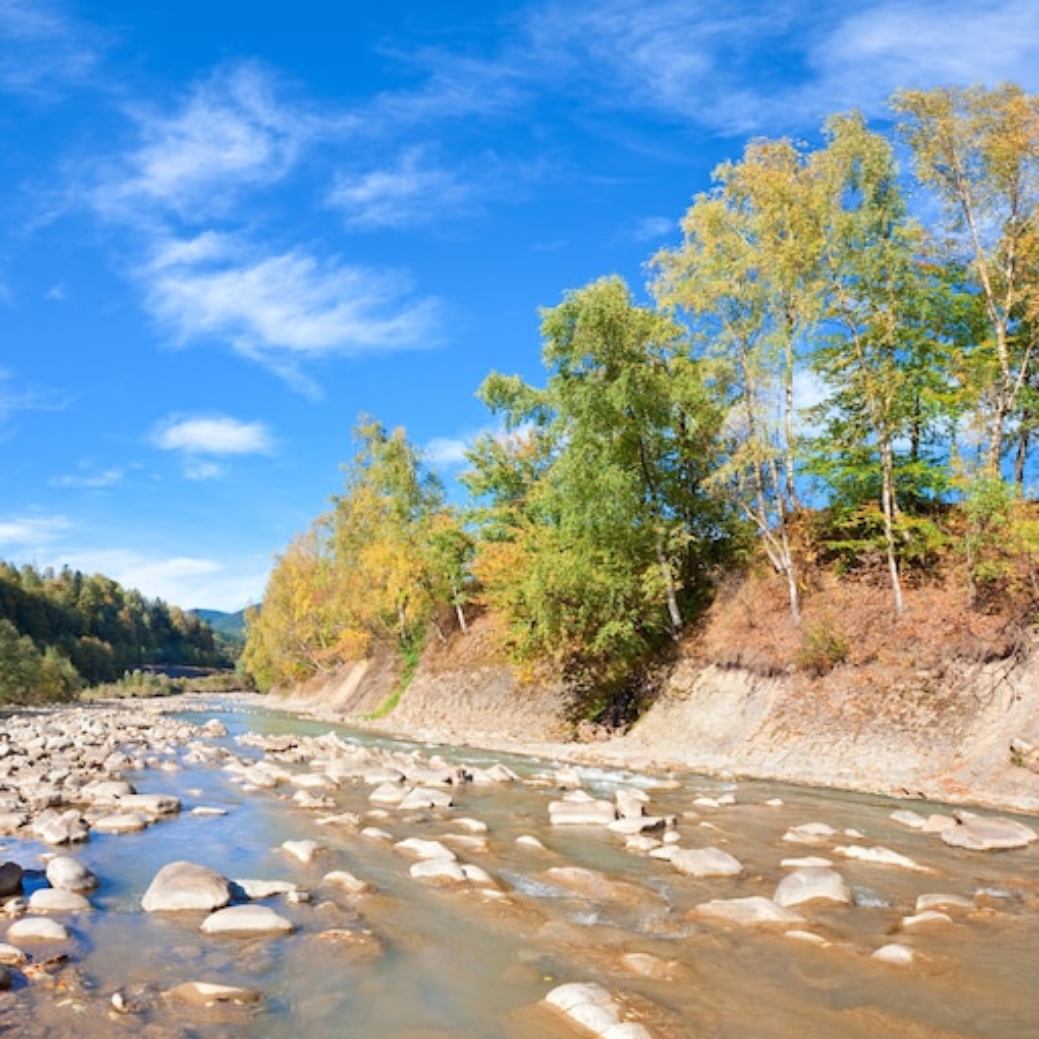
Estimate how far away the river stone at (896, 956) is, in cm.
634.0
